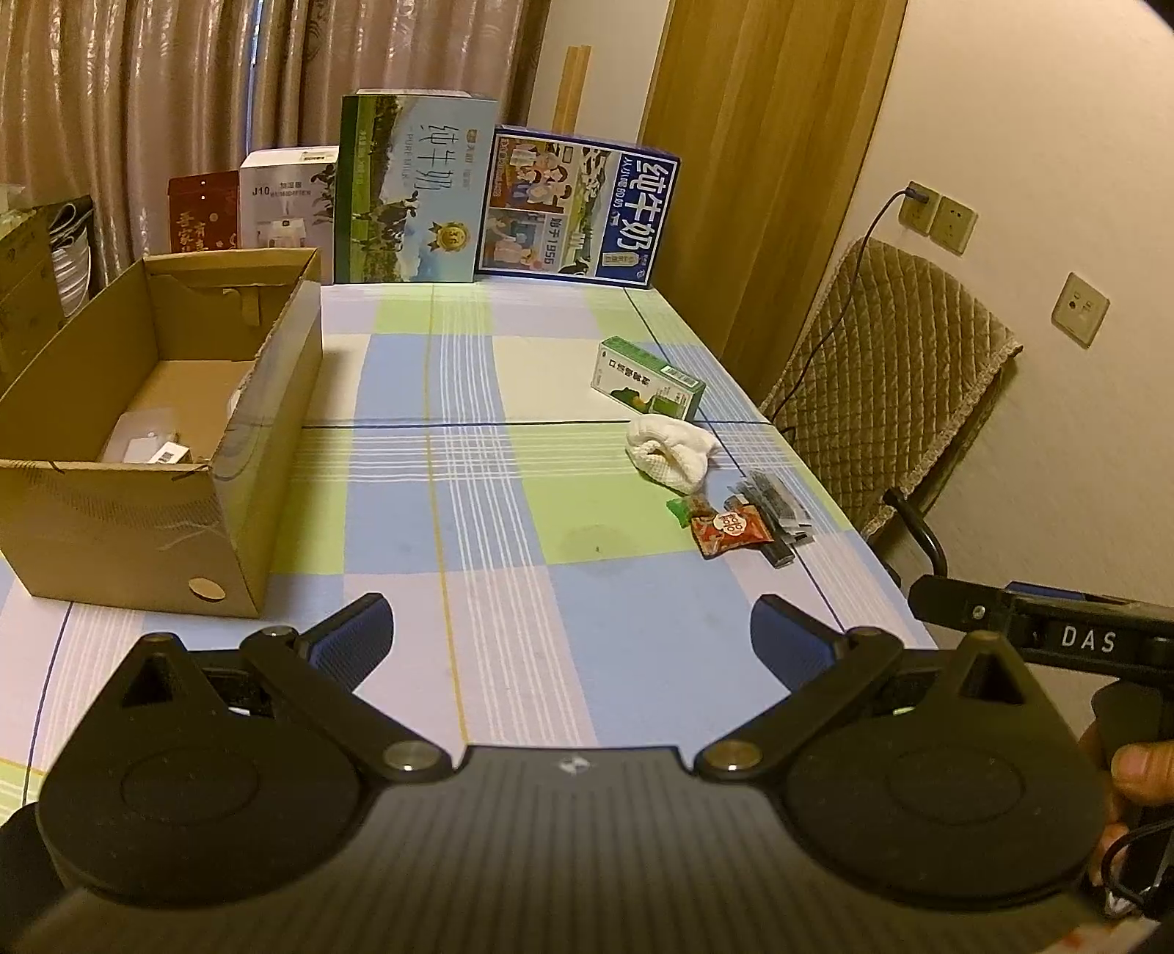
length (the green-and-white rectangular carton seen at (x=629, y=376)) (inches) = 5
the red foil snack packet seen at (x=735, y=528) z distance from camera (inches) = 17
the green-and-white rectangular carton seen at (x=629, y=376) compared to the brown cardboard box seen at (x=173, y=538), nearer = brown cardboard box
the green-and-white rectangular carton seen at (x=629, y=376) width across (inches) = 2
the white cloth measured width (inches) = 3
the white cloth depth (inches) = 19
